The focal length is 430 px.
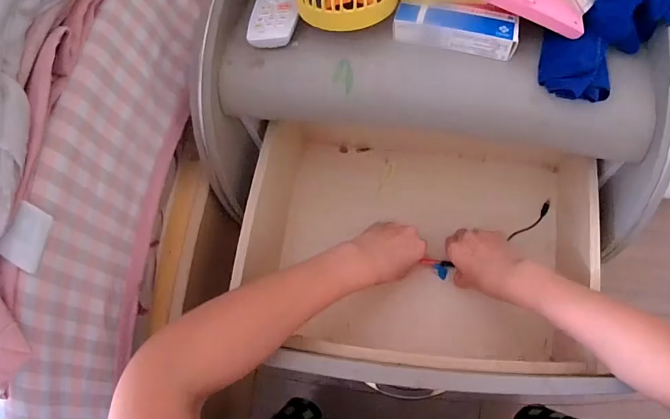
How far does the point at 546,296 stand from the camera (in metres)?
0.37

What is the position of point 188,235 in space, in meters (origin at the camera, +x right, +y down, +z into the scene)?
(-0.184, 0.031, 0.507)

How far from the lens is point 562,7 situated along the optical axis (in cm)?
31.1

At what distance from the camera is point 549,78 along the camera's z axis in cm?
33.2

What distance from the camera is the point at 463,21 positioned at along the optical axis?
1.160 ft

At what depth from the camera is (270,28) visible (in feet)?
1.26

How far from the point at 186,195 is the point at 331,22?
28.0 cm

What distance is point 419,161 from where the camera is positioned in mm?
593

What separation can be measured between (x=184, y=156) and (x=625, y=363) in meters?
0.54

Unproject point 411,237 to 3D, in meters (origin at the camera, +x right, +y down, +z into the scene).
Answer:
(0.087, 0.033, 0.482)

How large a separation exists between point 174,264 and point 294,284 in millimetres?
207

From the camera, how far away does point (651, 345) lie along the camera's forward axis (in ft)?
0.85

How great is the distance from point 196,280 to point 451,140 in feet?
1.30

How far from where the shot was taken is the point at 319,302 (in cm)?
38.0

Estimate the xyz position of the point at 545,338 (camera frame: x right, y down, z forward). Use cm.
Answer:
(26.6, 17.1, 48.5)

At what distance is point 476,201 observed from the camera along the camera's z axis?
0.56 meters
